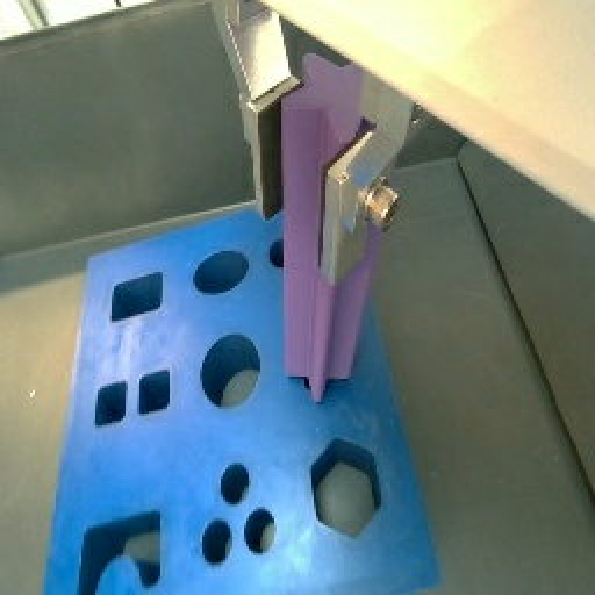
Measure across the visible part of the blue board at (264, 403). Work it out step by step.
Actual size: about 23.1 cm
Endpoints: (70, 403), (396, 403)
Size in pixels = 396 - 70 = 326 px
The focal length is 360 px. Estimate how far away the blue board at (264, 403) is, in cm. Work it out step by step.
Distance = focal length * actual size / size in pixels = 360 * 23.1 / 326 = 25.5 cm
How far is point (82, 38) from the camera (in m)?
0.293
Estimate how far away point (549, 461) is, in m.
0.253
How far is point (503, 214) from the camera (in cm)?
31.8
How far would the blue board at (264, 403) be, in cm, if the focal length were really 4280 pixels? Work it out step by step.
Distance = focal length * actual size / size in pixels = 4280 * 23.1 / 326 = 303.3 cm
